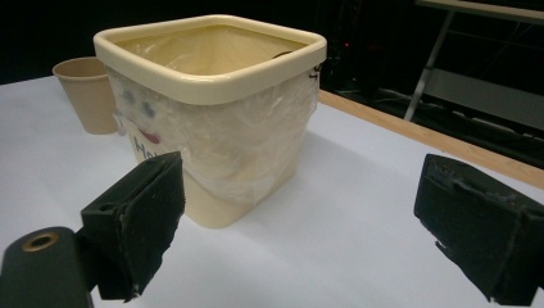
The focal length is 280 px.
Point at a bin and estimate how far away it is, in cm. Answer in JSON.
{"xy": [199, 111], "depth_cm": 17.9}
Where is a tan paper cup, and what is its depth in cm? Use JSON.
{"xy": [95, 89], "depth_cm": 32.4}
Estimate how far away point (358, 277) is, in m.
0.23
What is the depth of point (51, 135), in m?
0.35
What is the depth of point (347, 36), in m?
1.61
